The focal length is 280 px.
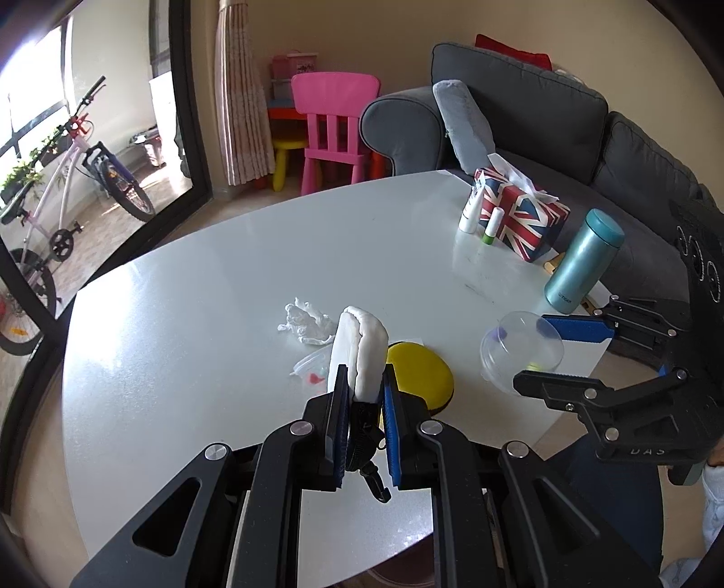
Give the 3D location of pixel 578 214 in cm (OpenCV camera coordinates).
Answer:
(65.8, -28.5, 63.8)

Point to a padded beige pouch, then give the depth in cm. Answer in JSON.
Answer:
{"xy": [360, 353], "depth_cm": 10.4}

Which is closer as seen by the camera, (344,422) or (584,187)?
(344,422)

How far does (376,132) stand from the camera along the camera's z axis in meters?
0.64

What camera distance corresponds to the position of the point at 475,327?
32.5 cm

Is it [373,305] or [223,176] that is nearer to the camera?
[373,305]

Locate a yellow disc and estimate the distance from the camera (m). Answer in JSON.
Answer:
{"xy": [421, 376], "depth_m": 0.227}

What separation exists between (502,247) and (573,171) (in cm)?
90.4

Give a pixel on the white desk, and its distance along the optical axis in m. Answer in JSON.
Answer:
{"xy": [226, 317], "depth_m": 0.312}

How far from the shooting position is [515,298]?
362 mm

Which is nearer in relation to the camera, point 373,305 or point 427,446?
point 427,446

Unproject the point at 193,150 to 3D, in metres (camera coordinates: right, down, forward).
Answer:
(-0.872, -0.795, 1.046)

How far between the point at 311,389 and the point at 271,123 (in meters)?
1.38

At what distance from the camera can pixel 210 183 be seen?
1.25m

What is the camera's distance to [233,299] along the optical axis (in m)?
0.33

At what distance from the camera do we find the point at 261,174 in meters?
1.20

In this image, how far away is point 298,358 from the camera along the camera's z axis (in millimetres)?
286

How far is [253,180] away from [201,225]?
386 millimetres

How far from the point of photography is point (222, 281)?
349 mm

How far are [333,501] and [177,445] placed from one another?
166 mm
